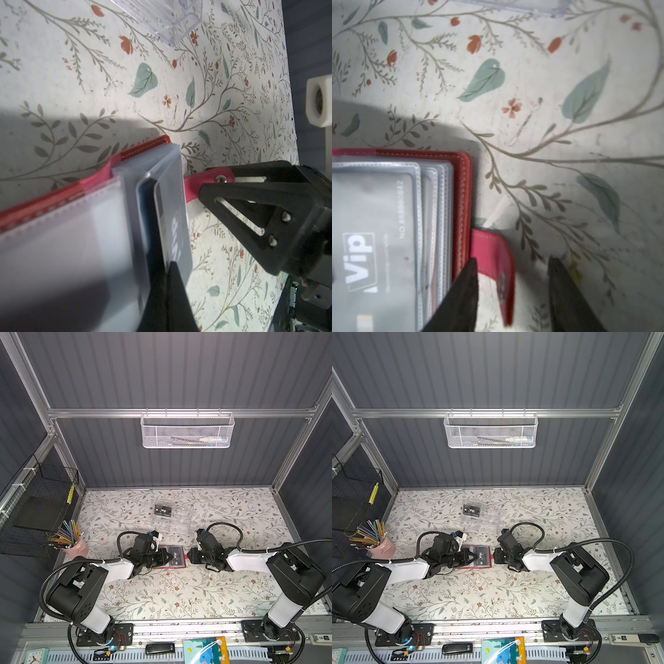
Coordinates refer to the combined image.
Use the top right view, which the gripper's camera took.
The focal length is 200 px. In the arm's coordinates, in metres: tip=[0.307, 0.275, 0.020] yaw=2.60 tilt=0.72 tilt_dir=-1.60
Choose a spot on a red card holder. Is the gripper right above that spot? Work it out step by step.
Red card holder: pixel (461, 191)
Where the gripper would land: (525, 264)
Error right in the image ≈ -0.031 m
Error up in the image ≈ 0.035 m
Image right, in the arm's axes = (cos(yaw), sin(yaw)) = (cos(2.60), sin(2.60)) = (-0.857, 0.516)
Image up, in the arm's axes = (-sin(yaw), cos(yaw)) = (-0.516, -0.857)
Move = error right × image right + error up × image up = -0.031 × (-0.857, 0.516) + 0.035 × (-0.516, -0.857) = (0.009, -0.046) m
New position = tip + move = (0.307, 0.275) + (0.009, -0.046) = (0.316, 0.229) m
Distance to move = √(0.009² + (-0.046)²) = 0.047 m
Lined up (within 0.02 m)? 0.047 ≥ 0.02, so no
